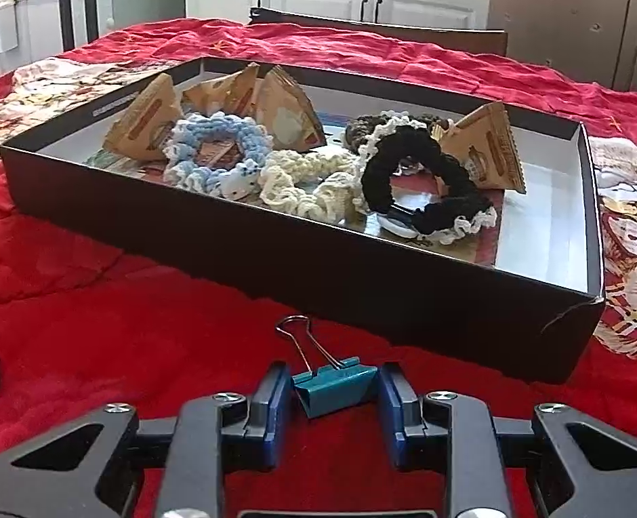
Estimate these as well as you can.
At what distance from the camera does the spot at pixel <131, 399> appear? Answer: 16.4 centimeters
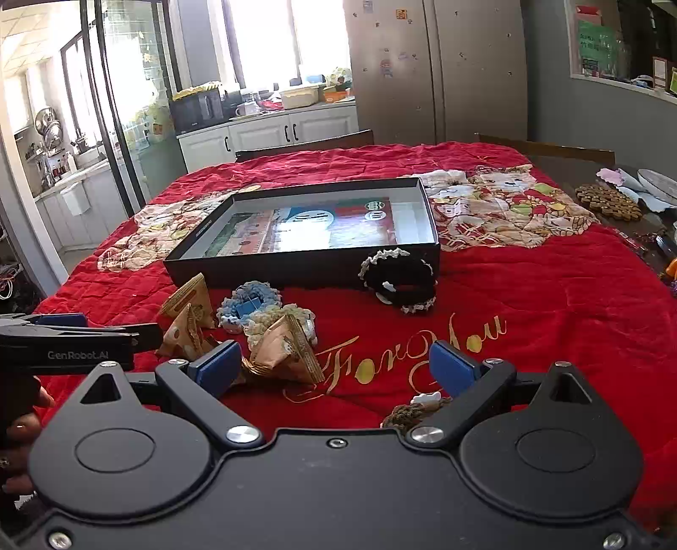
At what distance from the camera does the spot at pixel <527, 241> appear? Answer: 34.9 centimeters
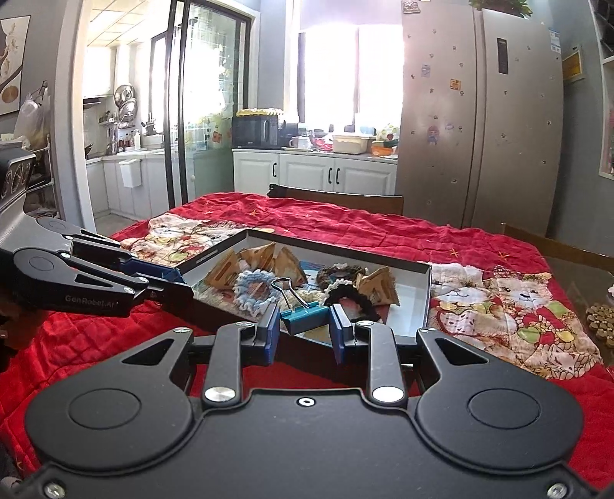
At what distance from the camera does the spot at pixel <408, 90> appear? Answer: 124.2 centimeters
